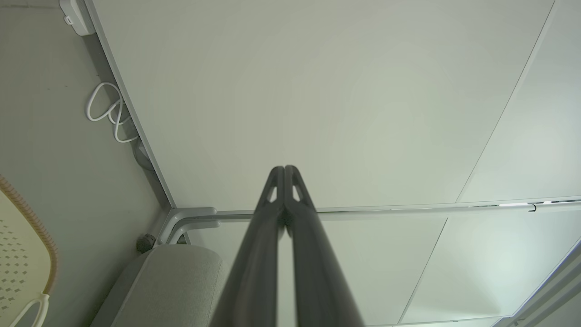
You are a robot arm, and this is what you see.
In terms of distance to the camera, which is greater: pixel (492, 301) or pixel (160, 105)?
Pixel (492, 301).
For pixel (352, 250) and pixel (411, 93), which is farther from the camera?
Pixel (352, 250).
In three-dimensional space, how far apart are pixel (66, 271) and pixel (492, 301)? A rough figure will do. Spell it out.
Two hundred twelve centimetres.
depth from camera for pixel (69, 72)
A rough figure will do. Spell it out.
Fifty-five centimetres.
